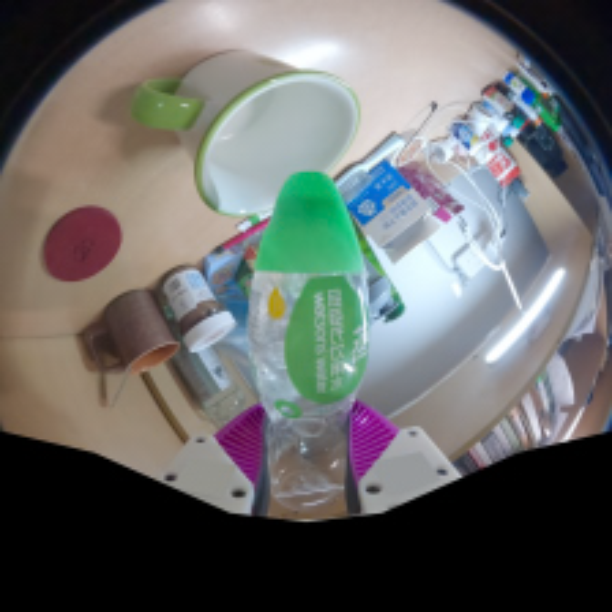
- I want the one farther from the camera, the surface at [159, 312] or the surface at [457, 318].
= surface at [457, 318]
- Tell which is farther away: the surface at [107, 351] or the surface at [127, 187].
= surface at [107, 351]
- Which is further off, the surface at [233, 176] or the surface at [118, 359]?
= surface at [118, 359]
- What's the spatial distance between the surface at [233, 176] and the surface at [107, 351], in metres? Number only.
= 0.310
